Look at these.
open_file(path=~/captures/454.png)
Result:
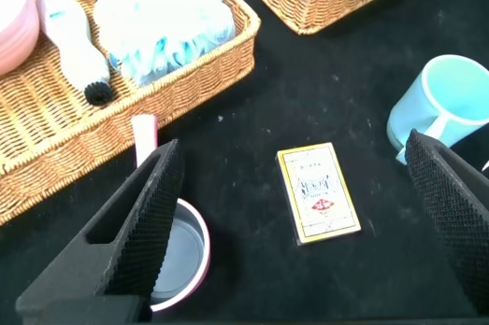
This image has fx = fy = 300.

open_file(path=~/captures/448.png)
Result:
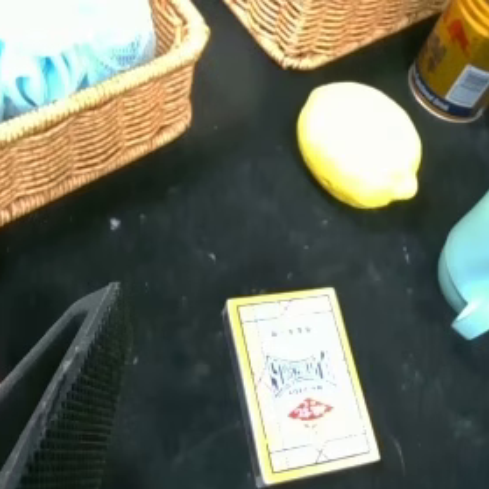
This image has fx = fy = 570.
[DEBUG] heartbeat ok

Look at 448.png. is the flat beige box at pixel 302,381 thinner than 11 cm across Yes
